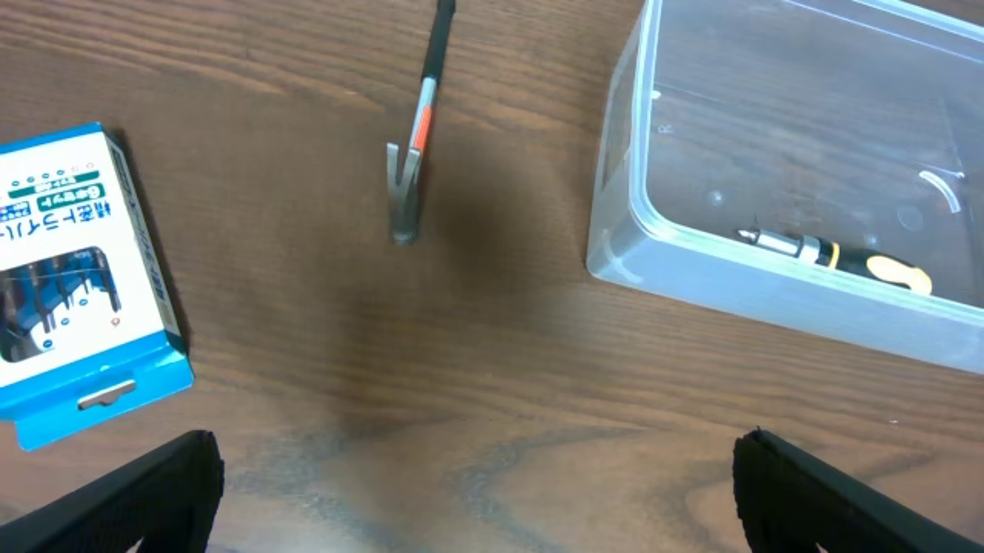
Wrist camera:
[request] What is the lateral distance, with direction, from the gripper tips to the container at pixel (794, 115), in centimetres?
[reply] Best guess: 22 cm to the right.
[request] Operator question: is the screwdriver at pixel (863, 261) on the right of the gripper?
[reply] yes
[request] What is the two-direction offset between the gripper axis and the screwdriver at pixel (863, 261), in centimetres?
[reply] You'd move 23 cm to the right and 6 cm down.
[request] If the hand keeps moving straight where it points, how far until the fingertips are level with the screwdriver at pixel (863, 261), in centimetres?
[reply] Roughly 22 cm ahead of the tips.
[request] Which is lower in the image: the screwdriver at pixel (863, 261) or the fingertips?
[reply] The fingertips are lower in the image.
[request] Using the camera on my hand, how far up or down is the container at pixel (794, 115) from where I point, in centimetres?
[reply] The container at pixel (794, 115) is 2 cm up.
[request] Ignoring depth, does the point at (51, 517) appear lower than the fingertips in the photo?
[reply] Yes.
